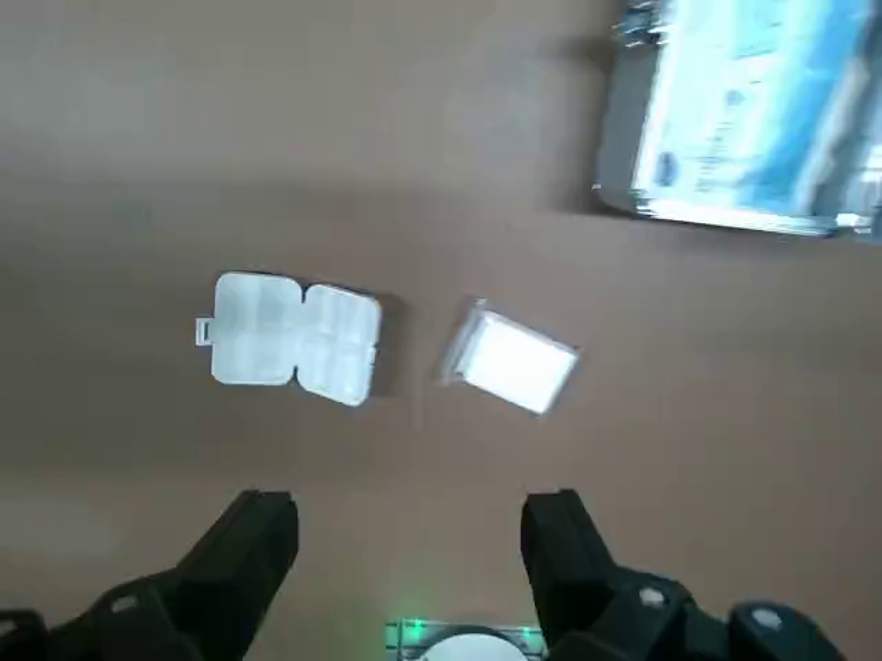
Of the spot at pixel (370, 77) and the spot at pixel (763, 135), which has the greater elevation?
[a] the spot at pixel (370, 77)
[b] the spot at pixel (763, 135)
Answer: [b] the spot at pixel (763, 135)
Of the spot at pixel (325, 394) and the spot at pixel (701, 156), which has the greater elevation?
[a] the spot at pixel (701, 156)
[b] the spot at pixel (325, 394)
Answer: [a] the spot at pixel (701, 156)
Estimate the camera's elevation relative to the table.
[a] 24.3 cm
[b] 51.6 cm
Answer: [b] 51.6 cm
